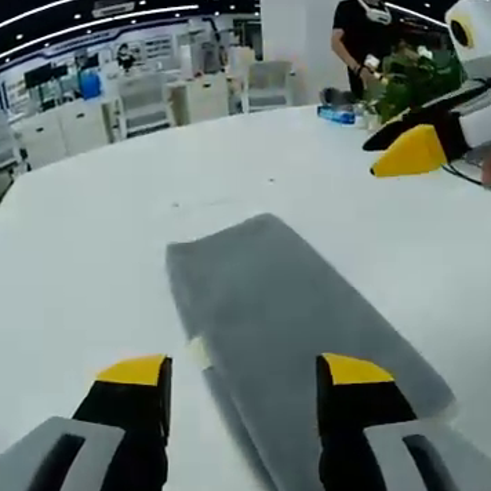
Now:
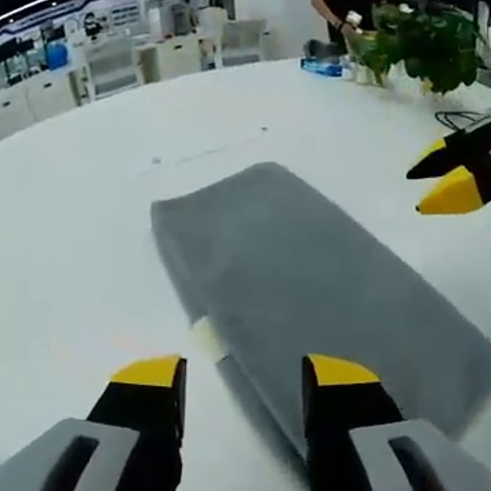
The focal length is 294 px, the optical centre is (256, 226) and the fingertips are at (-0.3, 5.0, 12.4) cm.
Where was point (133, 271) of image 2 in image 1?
[147, 299]
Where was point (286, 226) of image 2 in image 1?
[275, 272]
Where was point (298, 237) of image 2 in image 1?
[284, 282]
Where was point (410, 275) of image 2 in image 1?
[379, 320]
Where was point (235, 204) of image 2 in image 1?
[235, 251]
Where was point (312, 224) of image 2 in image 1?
[299, 270]
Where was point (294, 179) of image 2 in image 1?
[288, 231]
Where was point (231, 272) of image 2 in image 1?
[228, 306]
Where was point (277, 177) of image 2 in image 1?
[274, 228]
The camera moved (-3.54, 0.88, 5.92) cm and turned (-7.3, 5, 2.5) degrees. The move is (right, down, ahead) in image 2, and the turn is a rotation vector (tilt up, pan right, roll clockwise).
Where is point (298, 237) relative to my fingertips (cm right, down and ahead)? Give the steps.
Same point in image 1: (284, 282)
Lens distortion: small
Corrected for the turn = (284, 282) rotated by (7.3, -5, -2.5) degrees = (260, 243)
Disparity in x = 260 - 298 = -38 px
Pixels from centre = 260 - 256 = 4 px
Depth = (focal length · move right - pixels from centre · move ahead) / disparity = (294 · (-3.54) - 4 · 5.92) / (-38) = (-1040.76 - 23.68) / (-38) = -1064.44 / (-38) = 28.0 cm
Right of the camera = (x - centre x) · depth / focal length = (298 - 256) · 28.0 / 294 = 4.0 cm
Down from the camera = (y - centre y) · depth / focal length = (237 - 226) · 28.0 / 294 = 1.0 cm
Offset = (right, down, depth) - fingertips = (4.0, 1.0, 28.0) - (-0.3, 5.0, 12.4) = (4.3, -4.0, 15.6) cm
Between the fingers? no
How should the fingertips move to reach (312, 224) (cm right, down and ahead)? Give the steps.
Same point in image 1: (299, 270)
Lens distortion: small
Corrected for the turn = (299, 270) rotated by (7.3, -5, -2.5) degrees = (274, 231)
Disparity in x = 274 - 312 = -38 px
Pixels from centre = 274 - 256 = 18 px
Depth = (focal length · move right - pixels from centre · move ahead) / disparity = (294 · (-3.54) - 18 · 5.92) / (-38) = (-1040.76 - 106.56) / (-38) = -1147.32 / (-38) = 30.2 cm
Right of the camera = (x - centre x) · depth / focal length = (312 - 256) · 30.2 / 294 = 5.8 cm
Down from the camera = (y - centre y) · depth / focal length = (224 - 226) · 30.2 / 294 = -0.2 cm
Offset = (right, down, depth) - fingertips = (5.8, -0.2, 30.2) - (-0.3, 5.0, 12.4) = (6.1, -5.2, 17.8) cm
Between the fingers? no
